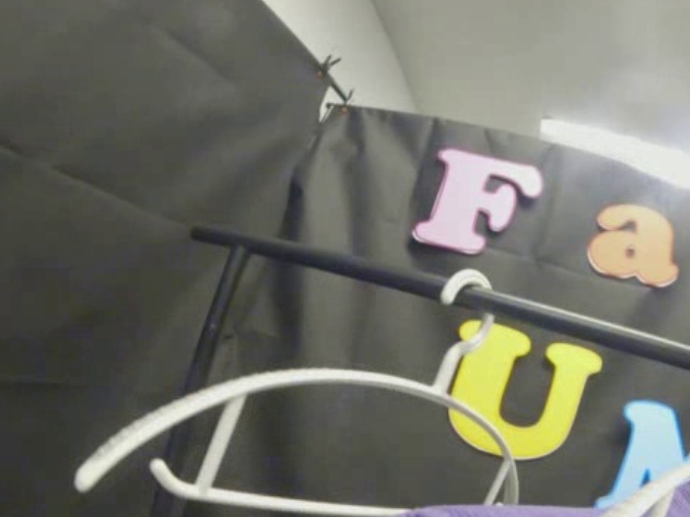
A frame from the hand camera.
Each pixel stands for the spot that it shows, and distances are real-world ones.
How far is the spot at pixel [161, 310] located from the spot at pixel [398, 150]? 0.837m.
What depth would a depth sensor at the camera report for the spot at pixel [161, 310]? 0.971m.
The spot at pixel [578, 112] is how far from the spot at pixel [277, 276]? 2.684m.
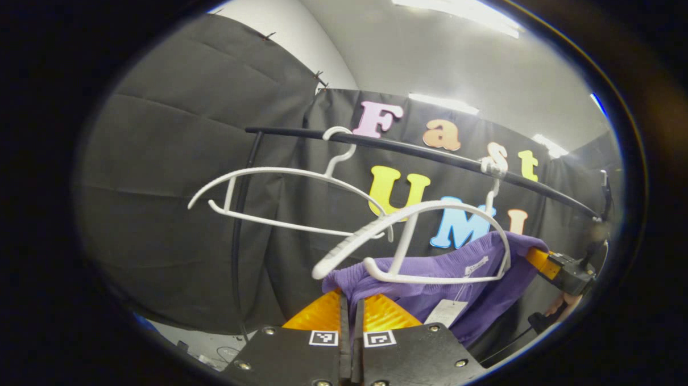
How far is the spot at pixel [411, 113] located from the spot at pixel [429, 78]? 1.896m.
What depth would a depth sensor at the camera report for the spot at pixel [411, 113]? 1.077m.
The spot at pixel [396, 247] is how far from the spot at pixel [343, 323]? 0.848m.
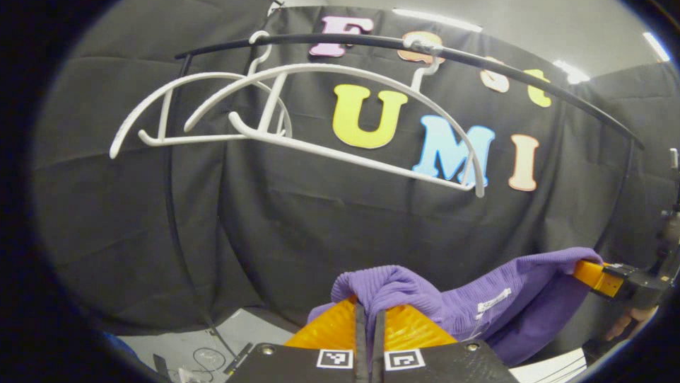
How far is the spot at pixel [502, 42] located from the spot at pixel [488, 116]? 0.562m.
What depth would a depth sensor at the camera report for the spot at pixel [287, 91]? 0.978m.
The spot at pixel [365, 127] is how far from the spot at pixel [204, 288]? 1.285m.
